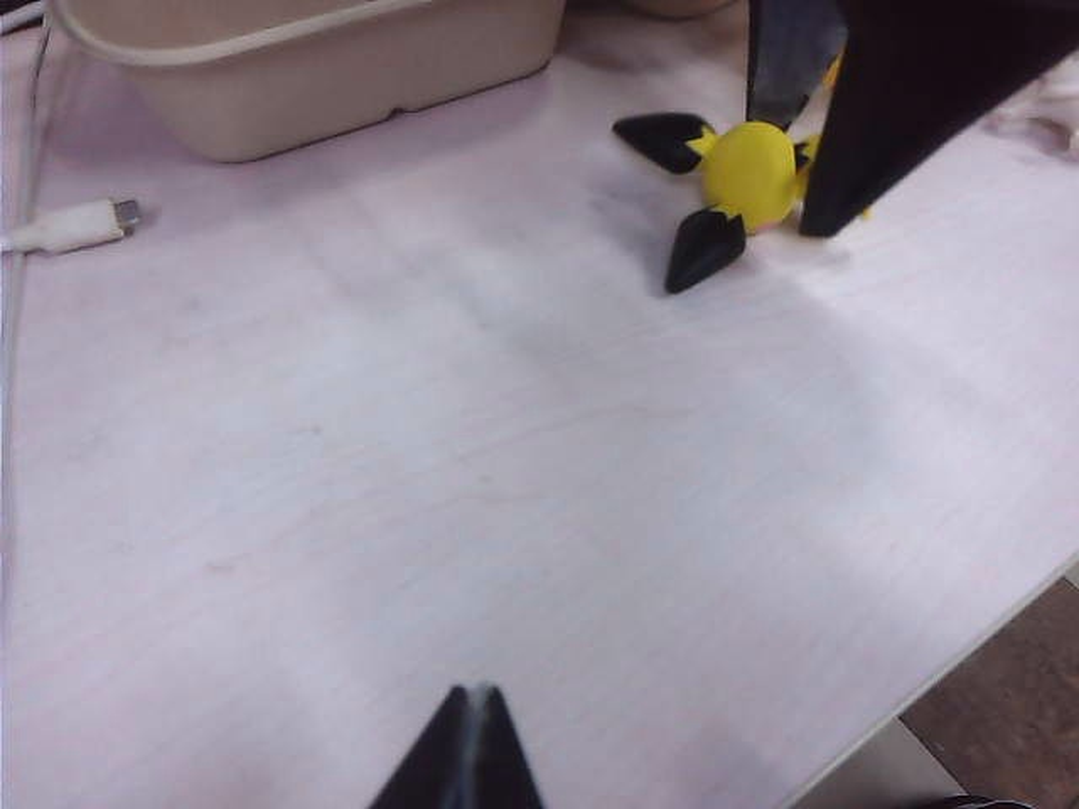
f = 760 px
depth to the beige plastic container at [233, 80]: 0.238 m
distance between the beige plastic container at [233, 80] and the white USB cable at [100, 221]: 0.061 m
